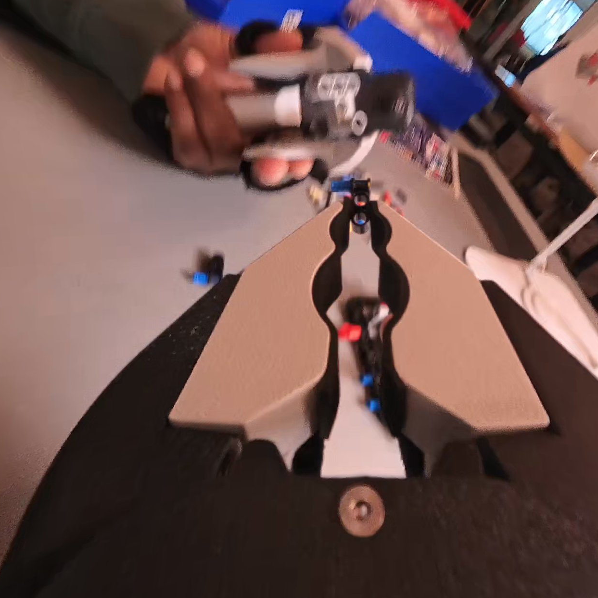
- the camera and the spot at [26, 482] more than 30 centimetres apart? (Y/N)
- N
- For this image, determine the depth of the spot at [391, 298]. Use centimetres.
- About 10.3 centimetres
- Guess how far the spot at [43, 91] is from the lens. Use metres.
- About 0.265 metres
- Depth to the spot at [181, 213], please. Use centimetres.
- About 26.4 centimetres
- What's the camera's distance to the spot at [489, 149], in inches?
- About 27.5 inches
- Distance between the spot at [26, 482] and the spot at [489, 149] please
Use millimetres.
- About 806 millimetres
